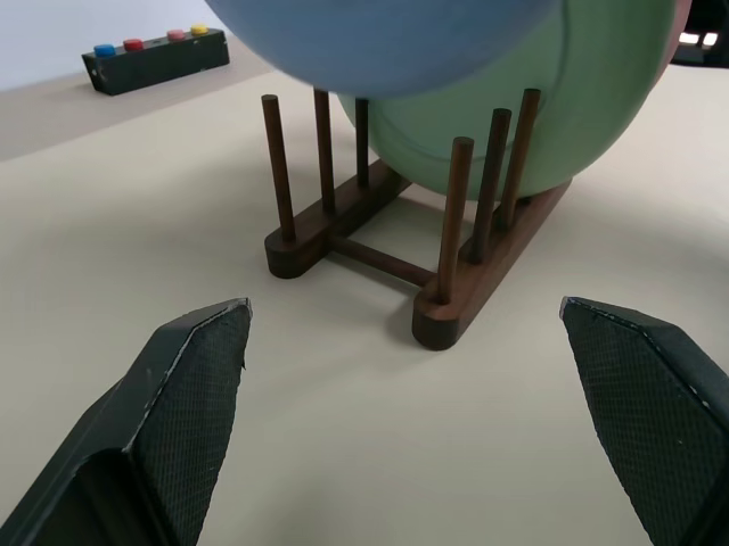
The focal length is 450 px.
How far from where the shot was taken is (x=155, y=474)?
0.060 meters

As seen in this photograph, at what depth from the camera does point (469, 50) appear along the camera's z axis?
15.2cm

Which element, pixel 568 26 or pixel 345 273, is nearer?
pixel 568 26

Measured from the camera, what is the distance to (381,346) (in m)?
0.213

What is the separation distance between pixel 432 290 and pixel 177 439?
0.158 m

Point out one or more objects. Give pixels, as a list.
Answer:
- rack (375, 246)

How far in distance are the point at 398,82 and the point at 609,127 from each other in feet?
0.389

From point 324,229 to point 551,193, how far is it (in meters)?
0.154

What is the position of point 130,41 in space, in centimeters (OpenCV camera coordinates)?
(-27.1, -26.9, 51.8)

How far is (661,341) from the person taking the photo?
7.2 cm

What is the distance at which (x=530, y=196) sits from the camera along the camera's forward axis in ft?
0.931

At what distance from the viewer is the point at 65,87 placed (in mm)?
534

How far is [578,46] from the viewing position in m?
0.200

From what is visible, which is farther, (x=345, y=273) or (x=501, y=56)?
(x=345, y=273)

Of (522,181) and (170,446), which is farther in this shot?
(522,181)

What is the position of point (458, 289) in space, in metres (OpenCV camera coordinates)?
(0.045, 0.008, 0.217)

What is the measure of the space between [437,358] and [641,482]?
0.134m

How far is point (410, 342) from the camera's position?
21.5 cm
